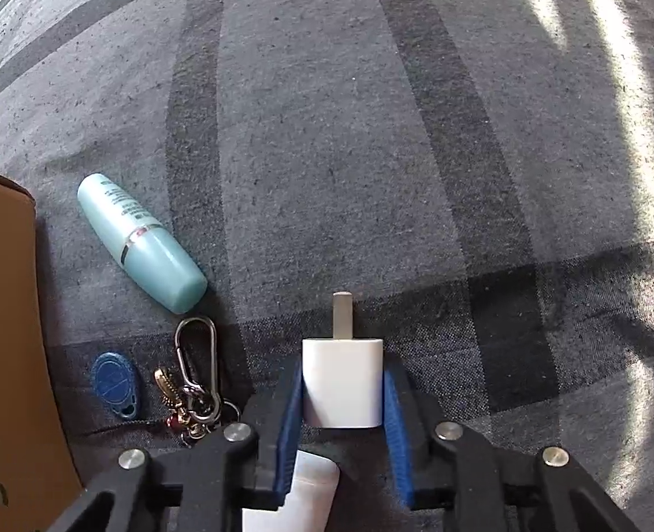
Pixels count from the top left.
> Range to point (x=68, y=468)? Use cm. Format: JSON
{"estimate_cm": 12.8}
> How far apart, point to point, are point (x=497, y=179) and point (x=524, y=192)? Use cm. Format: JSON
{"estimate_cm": 1.2}
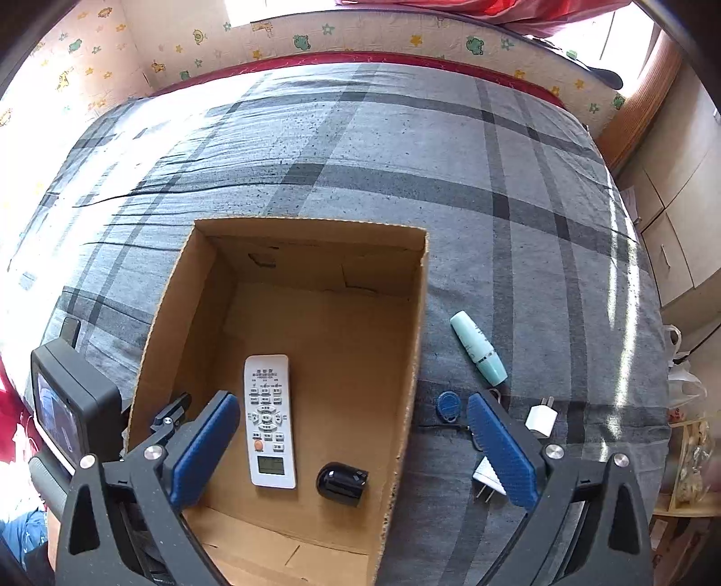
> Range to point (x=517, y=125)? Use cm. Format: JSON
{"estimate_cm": 44.3}
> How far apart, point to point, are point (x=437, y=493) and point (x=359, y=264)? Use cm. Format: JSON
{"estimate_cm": 23.6}
